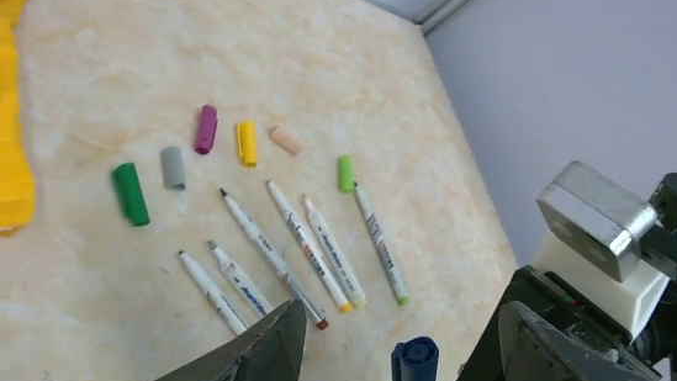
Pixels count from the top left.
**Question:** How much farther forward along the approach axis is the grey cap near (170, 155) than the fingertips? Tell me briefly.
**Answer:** Approximately 188 millimetres.

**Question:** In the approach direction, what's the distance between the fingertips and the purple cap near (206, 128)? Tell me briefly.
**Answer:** The purple cap near (206, 128) is 228 millimetres ahead.

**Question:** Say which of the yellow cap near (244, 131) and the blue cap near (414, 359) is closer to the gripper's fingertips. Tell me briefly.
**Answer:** The nearer one: the blue cap.

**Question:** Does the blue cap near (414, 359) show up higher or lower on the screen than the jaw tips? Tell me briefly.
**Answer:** In the picture, the blue cap near (414, 359) appears lower than the jaw tips.

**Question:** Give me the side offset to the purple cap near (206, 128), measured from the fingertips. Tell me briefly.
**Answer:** Best guess: 153 millimetres to the left.

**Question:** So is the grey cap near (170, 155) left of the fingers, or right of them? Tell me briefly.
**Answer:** Left, no doubt.

